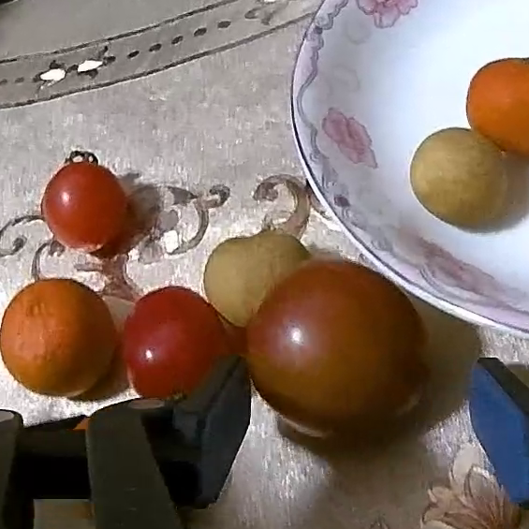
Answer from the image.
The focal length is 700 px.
(1) Is the tan round fruit seen at (459, 175) thinner than 2 inches across?
Solution: Yes.
(2) If the mandarin seen at (524, 105) were picked up and set down at the large dark red tomato seen at (335, 346), which way would it have moved across the image: left or right?
Solution: Left.
(3) relative to the tan round fruit seen at (459, 175), is the large dark red tomato seen at (335, 346) left or right in the picture?
Solution: Left.
(4) From the mandarin seen at (524, 105), which vertical direction in the image leads to the large dark red tomato seen at (335, 346)? Say up or down.
Solution: Down.
(5) In the image, should the large dark red tomato seen at (335, 346) move up or down to reach the tan round fruit seen at (459, 175)?
Solution: Up.
